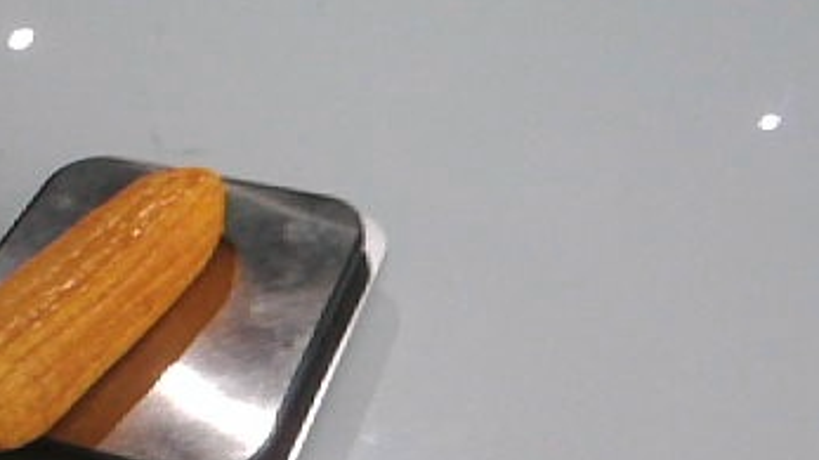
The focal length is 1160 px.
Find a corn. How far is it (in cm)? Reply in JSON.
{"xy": [12, 362], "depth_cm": 36.2}
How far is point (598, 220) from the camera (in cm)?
49.7
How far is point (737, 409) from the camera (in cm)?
42.7
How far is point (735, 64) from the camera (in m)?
0.56
